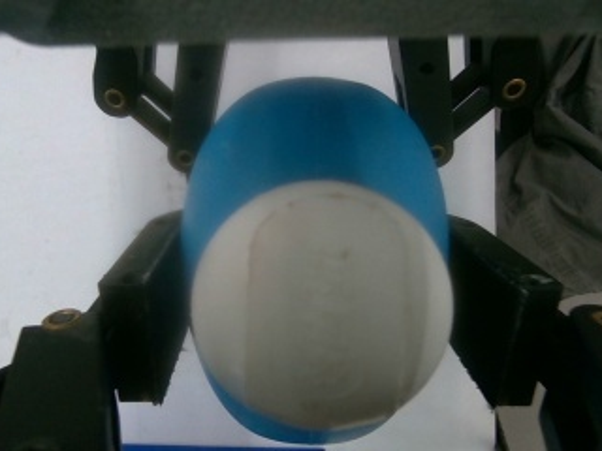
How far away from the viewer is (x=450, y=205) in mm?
334

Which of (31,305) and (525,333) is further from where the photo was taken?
(31,305)

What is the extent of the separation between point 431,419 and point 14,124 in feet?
1.385

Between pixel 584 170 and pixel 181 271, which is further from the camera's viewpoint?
pixel 584 170

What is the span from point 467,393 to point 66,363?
0.343 meters

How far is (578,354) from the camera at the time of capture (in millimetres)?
80

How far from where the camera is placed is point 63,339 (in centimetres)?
7.5

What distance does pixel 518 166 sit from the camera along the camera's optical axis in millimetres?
497

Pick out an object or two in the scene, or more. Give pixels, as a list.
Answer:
- cap [322, 311]

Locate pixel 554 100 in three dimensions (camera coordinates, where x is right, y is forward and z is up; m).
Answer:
(0.270, 0.459, 0.135)

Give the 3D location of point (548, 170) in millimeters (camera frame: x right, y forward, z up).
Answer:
(270, 467, 61)

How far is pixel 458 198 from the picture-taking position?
0.334 m

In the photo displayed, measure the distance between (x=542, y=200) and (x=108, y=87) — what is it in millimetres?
477

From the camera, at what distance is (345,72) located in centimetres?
32.6

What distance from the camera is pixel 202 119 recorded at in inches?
3.39

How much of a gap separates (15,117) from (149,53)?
31.5 centimetres

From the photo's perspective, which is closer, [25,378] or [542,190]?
[25,378]

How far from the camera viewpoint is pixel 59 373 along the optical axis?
67 mm
